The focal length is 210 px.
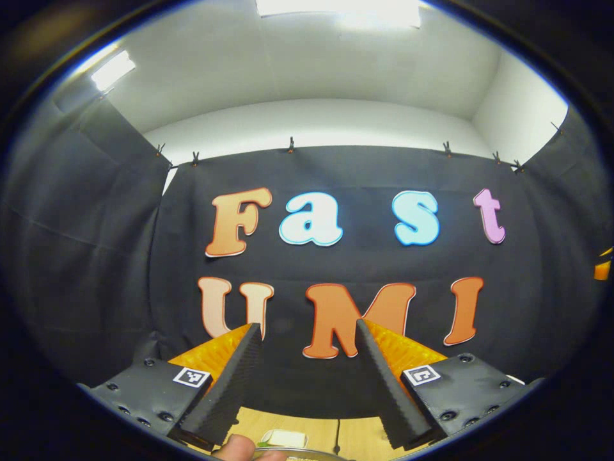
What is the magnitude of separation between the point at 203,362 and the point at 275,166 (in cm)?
72.6

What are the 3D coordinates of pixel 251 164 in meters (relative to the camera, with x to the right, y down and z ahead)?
(-0.213, -0.285, 0.724)

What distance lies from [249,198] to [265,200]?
0.059 m

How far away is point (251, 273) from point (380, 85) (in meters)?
1.571

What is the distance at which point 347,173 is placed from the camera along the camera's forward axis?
653 mm

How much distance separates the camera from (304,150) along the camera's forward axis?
0.711 metres

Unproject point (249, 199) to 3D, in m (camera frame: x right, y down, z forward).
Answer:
(-0.195, -0.121, 0.671)

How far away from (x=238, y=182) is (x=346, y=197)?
391mm

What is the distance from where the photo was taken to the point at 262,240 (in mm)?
615

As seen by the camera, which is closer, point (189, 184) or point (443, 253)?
point (443, 253)

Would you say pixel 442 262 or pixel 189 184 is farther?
pixel 189 184

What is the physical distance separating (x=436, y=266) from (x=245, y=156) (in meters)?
0.799

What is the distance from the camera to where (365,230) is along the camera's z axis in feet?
1.873

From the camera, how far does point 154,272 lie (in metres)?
0.637

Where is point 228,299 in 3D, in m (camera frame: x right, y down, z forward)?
(-0.246, 0.247, 0.575)

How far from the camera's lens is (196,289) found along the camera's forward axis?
1.995 ft

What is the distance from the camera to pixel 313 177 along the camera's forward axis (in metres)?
0.677

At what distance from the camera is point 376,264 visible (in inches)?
20.77

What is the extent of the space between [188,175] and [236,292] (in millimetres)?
596

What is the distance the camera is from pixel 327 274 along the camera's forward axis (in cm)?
54.6

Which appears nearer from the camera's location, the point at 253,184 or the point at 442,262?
the point at 442,262
